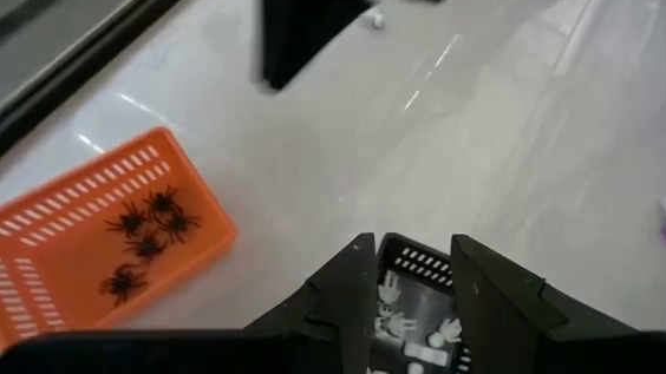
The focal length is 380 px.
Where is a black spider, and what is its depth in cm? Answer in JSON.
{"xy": [123, 281], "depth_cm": 30.4}
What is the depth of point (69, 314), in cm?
28.9
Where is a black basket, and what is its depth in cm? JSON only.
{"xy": [419, 264], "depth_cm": 32.0}
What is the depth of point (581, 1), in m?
0.500
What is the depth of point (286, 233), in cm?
34.1
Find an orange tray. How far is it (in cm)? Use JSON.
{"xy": [63, 255], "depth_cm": 30.5}
